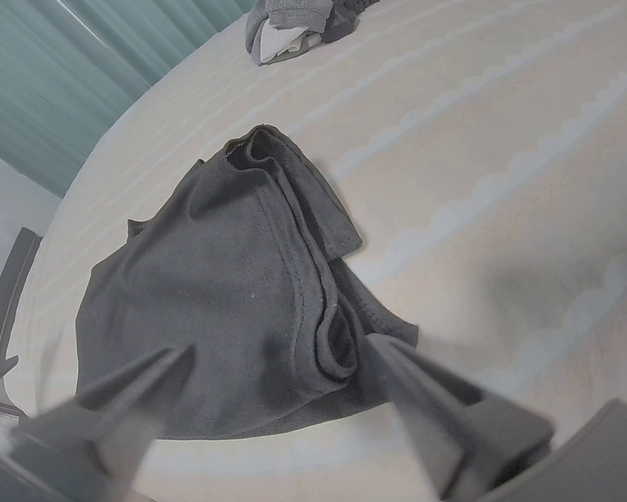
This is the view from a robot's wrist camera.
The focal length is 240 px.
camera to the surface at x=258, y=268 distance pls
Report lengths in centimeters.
13.3

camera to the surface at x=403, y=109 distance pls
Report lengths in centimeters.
16.0

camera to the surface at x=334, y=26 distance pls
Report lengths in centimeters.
23.6

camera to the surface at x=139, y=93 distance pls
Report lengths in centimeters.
113.7

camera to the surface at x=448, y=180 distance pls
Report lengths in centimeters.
12.7

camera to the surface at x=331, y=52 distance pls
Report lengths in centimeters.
24.0

